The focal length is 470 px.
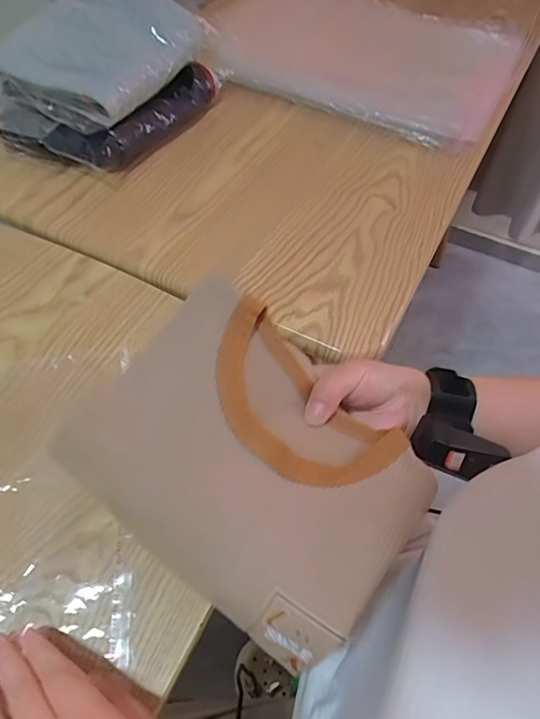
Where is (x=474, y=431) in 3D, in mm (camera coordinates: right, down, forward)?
(155, 55, 353)

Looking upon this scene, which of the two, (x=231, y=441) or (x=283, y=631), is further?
(x=231, y=441)

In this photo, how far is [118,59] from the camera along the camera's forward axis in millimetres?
549

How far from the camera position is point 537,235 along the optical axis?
59.22 inches

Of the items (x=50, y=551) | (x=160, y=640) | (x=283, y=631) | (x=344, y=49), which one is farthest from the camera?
(x=344, y=49)

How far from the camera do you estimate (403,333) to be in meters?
1.36

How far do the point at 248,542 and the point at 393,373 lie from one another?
17.1 centimetres

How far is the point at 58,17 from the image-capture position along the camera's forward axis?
58.7cm

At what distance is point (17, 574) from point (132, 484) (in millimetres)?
124

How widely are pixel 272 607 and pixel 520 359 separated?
1.34m

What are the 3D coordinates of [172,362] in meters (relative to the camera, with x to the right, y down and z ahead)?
(-0.067, 0.003, 0.323)

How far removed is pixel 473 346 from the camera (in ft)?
4.46

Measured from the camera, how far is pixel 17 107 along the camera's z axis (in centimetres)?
57.8

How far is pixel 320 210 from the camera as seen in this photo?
0.56 metres

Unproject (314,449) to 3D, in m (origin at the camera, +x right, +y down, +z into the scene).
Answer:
(0.029, 0.060, 0.305)

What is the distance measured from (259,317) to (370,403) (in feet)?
0.34

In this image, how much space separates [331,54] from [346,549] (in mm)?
840

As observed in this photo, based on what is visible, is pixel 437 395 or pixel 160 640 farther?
pixel 437 395

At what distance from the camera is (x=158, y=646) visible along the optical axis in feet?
0.97

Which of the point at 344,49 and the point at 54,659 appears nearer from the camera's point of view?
the point at 54,659

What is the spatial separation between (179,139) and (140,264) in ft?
0.75

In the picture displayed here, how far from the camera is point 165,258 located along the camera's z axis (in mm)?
496

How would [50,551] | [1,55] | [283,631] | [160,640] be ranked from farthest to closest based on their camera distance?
[1,55] > [50,551] > [160,640] > [283,631]
